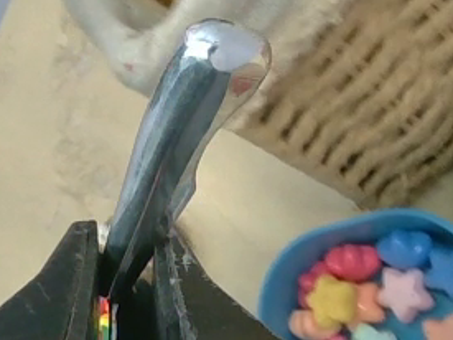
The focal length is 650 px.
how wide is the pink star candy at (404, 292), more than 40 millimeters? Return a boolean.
false
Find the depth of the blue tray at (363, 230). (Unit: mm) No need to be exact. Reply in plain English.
Approximately 282 millimeters.
